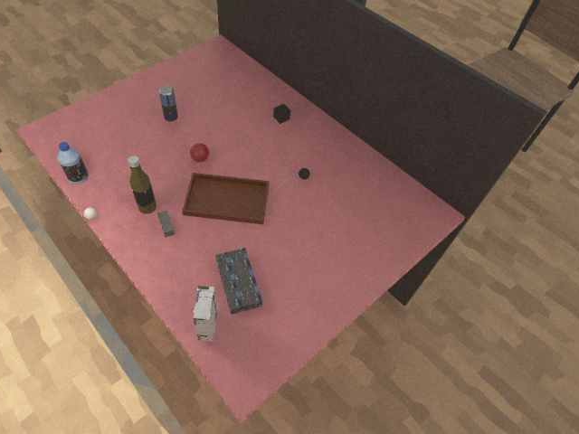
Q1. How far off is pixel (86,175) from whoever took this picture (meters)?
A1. 1.48 m

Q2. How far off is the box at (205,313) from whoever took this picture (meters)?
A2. 1.09 m

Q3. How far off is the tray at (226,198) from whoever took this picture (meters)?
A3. 1.49 m

